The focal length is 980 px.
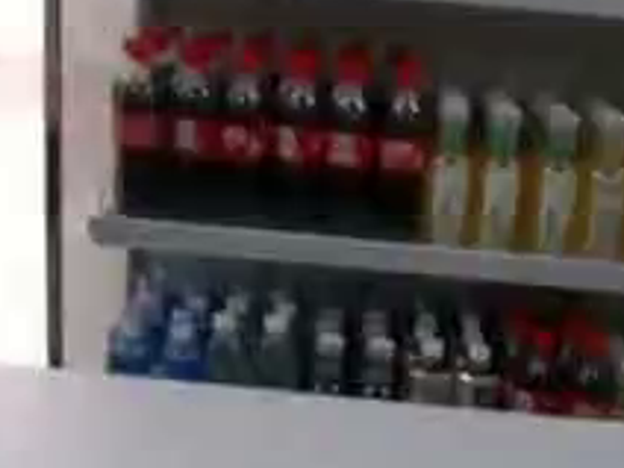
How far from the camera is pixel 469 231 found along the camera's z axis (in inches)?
53.32

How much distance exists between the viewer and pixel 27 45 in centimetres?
196.2

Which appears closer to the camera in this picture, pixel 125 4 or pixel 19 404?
pixel 19 404

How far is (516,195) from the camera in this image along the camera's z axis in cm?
133.7

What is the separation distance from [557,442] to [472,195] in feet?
2.625

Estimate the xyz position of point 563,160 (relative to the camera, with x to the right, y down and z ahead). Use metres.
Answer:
(0.344, -0.097, 1.334)

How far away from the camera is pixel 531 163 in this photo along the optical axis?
1.346m

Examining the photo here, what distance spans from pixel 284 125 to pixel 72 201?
0.302 metres

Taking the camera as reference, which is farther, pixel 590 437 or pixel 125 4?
pixel 125 4

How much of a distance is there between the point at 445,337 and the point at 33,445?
1019mm

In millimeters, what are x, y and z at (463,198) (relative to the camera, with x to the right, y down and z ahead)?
(209, -45, 1343)

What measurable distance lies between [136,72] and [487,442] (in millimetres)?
938

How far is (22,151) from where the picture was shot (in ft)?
6.580

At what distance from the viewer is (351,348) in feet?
4.722

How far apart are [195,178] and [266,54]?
207 millimetres

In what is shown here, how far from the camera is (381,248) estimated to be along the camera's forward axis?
4.349ft

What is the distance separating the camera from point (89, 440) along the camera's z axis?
1.727 feet

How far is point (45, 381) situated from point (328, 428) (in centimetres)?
18.2

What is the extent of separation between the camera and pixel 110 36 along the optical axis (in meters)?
1.396

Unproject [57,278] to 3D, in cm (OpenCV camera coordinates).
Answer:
(-33.3, 6.1, 128.6)
